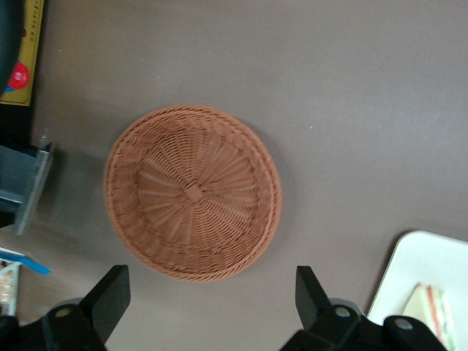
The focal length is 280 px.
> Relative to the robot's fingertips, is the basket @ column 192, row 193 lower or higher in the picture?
higher
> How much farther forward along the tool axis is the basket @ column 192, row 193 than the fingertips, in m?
0.328
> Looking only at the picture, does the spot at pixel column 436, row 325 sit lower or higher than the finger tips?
lower
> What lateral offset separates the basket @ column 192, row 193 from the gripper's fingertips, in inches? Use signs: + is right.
-2.4
